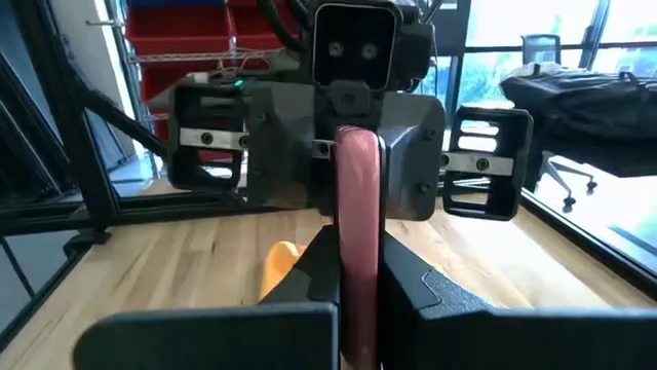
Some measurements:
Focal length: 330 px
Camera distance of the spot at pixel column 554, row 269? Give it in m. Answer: 0.436 meters
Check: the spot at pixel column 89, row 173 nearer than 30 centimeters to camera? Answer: No
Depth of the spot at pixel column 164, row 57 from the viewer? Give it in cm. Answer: 181.1 centimeters
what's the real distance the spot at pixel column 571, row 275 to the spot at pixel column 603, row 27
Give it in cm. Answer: 436.1 centimeters
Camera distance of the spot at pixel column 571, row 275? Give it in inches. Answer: 16.7 inches
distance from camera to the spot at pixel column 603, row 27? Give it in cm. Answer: 345.7 centimeters
